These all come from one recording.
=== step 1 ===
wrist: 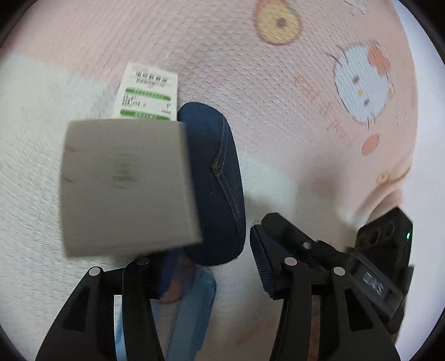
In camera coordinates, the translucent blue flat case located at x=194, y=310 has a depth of five inches.
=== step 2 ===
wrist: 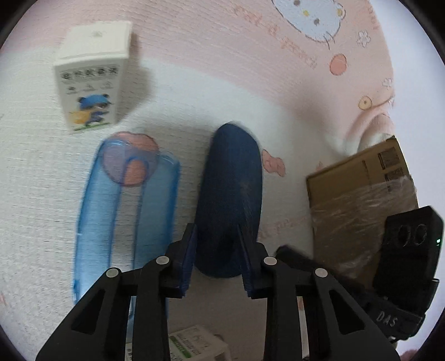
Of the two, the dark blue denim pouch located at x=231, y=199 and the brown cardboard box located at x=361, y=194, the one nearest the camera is the dark blue denim pouch.
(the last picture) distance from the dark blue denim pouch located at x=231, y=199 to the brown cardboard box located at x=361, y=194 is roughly eight inches
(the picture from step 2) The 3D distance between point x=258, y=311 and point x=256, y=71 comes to fourteen inches.
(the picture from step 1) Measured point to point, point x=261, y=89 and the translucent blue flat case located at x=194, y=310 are nine inches apart.
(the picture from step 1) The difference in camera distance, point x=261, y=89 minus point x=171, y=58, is two inches.
